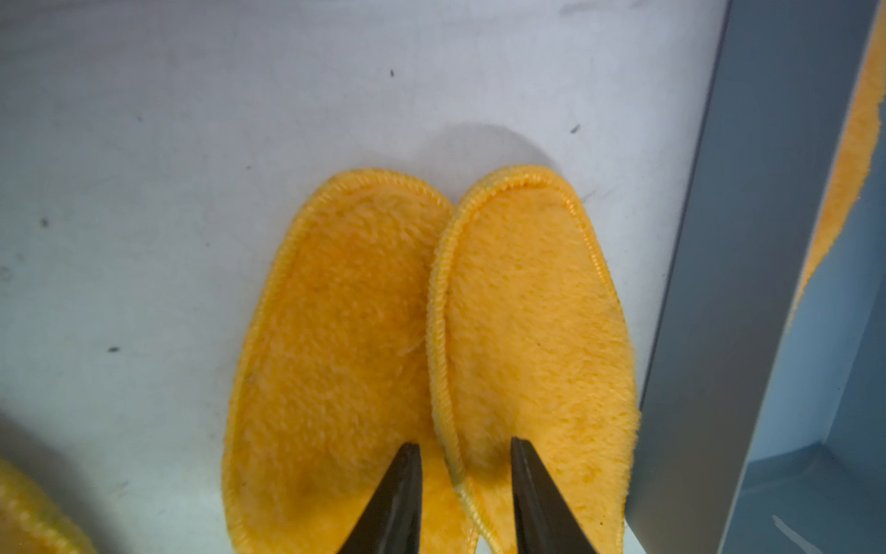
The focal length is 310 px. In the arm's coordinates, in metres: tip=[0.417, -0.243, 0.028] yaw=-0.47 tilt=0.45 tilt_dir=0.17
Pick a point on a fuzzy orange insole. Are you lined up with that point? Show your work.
Fuzzy orange insole: pixel (530, 356)
Where the gripper would land: (455, 453)
Offset right in the image ≈ 0.027 m
Offset up in the image ≈ 0.024 m
Image right, in the arm's axes = (cos(yaw), sin(yaw)) = (cos(-0.47), sin(-0.47)) = (0.892, -0.453)
Image up, in the arm's axes = (-sin(yaw), cos(yaw)) = (0.453, 0.892)
Move = offset right · image right + offset up · image up = 0.027 · (0.892, -0.453) + 0.024 · (0.453, 0.892) = (0.035, 0.009) m
Goal = tip + move = (0.417, -0.243) + (0.035, 0.009) = (0.452, -0.234) m
Distance to move = √(0.035² + 0.009²) = 0.036 m
Lined up (within 0.02 m)? 0.036 ≥ 0.02, so no
